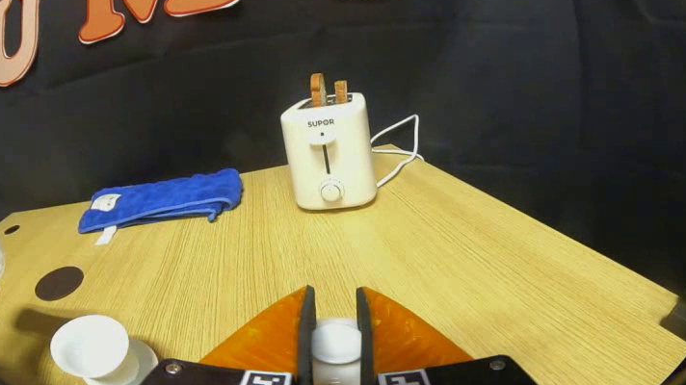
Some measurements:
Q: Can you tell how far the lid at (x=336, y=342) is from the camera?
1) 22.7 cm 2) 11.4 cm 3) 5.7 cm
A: 2
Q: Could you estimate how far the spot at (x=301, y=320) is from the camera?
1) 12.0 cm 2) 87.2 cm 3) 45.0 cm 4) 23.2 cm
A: 1
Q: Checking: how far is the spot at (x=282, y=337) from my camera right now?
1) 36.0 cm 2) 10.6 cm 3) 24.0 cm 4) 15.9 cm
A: 2
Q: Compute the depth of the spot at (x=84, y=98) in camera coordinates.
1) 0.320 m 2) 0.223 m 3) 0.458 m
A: 3
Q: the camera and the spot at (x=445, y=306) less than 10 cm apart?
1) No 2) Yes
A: 1
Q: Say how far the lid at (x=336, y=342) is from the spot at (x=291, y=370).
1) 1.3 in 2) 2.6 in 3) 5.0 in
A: 1
